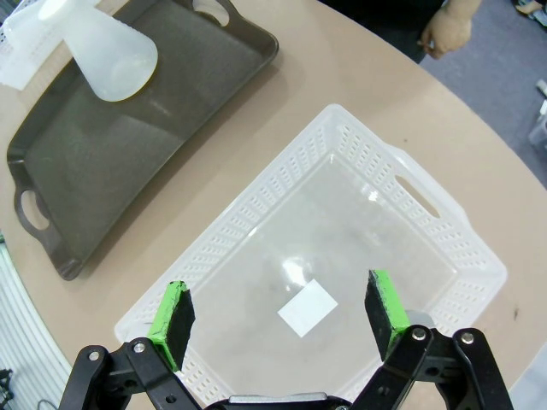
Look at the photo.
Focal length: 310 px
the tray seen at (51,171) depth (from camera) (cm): 37.3
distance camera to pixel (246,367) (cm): 29.9
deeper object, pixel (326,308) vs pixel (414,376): pixel (326,308)
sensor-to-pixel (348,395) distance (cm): 27.3
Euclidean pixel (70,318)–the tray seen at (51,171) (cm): 21.4
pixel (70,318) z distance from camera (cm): 34.1
